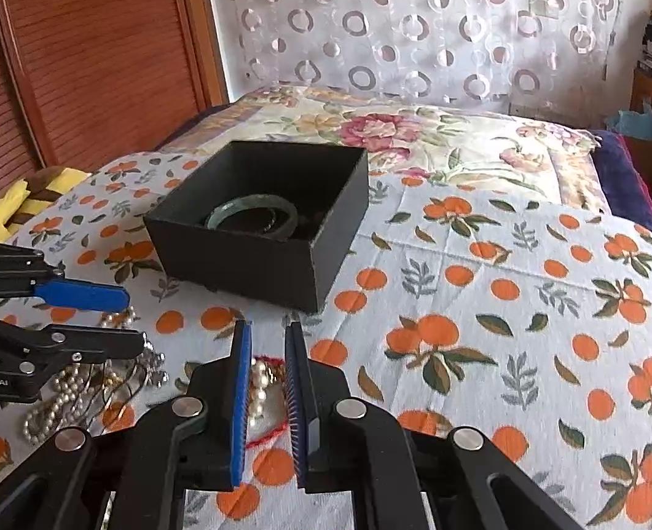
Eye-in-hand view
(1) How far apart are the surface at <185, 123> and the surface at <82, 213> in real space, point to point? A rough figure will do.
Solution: The distance is about 40 in.
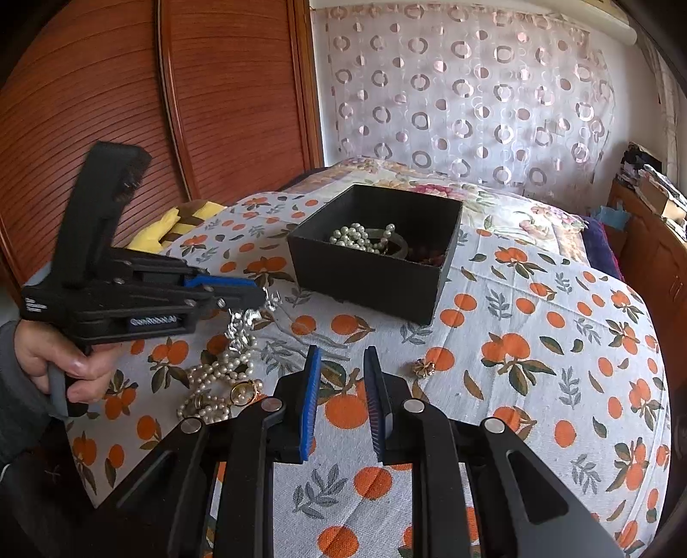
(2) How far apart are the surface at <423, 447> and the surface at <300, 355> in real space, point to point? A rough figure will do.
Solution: The distance is about 6 in.
